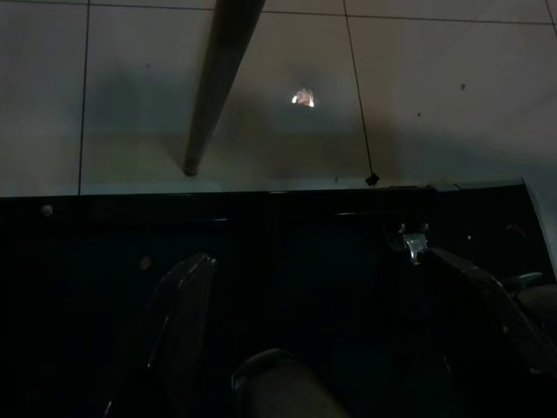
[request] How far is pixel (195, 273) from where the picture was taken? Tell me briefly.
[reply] The camera is 3.7 in from pixel (195, 273).
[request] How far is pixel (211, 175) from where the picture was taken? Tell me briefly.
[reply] The camera is 29.7 in from pixel (211, 175).
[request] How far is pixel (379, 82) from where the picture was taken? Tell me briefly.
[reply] The camera is 34.1 in from pixel (379, 82).
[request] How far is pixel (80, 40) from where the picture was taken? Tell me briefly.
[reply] The camera is 30.2 in from pixel (80, 40).
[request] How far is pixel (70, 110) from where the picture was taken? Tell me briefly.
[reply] The camera is 28.9 in from pixel (70, 110).
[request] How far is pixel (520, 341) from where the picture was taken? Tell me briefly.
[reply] The camera is 2.8 in from pixel (520, 341).
